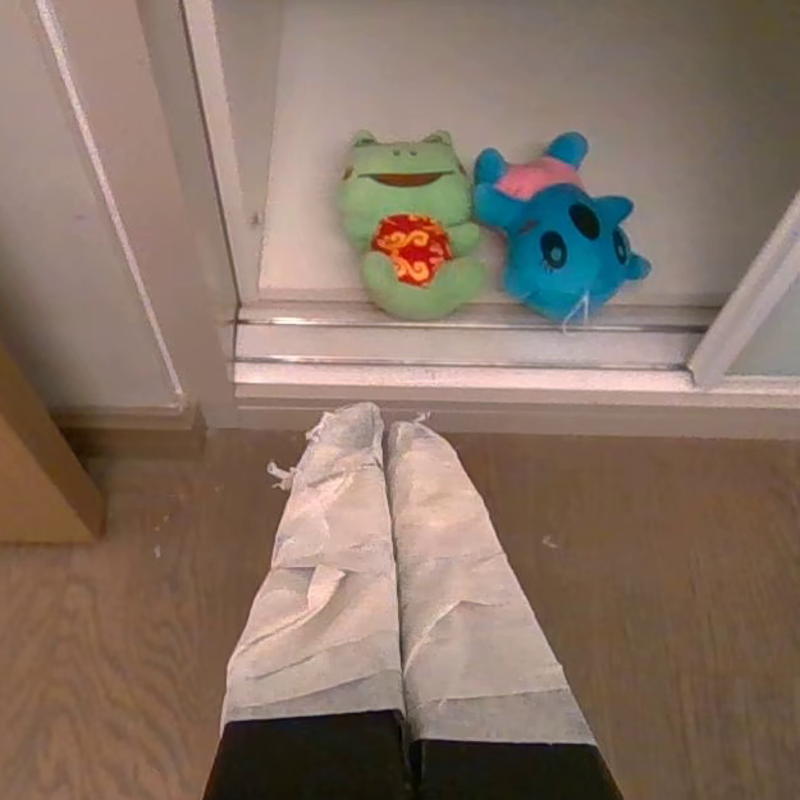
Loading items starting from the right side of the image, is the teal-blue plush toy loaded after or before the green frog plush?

Before

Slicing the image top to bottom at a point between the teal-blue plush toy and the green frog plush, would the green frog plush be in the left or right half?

Left

